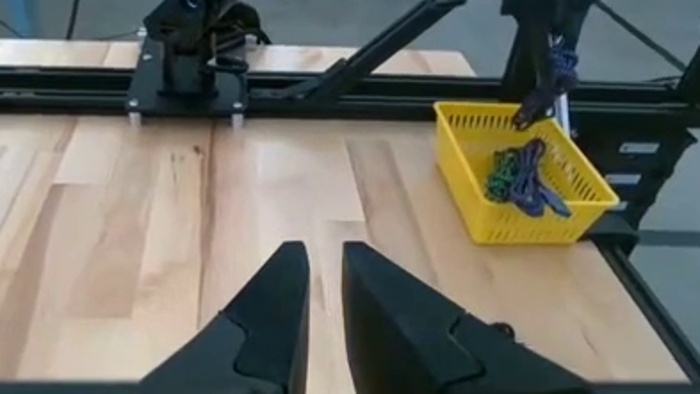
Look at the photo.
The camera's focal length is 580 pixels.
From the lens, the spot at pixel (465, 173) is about 50 centimetres away.
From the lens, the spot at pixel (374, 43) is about 60 centimetres away.
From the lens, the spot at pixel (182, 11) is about 53 centimetres away.
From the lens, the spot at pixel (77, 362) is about 36 centimetres away.
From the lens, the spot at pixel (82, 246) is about 44 centimetres away.
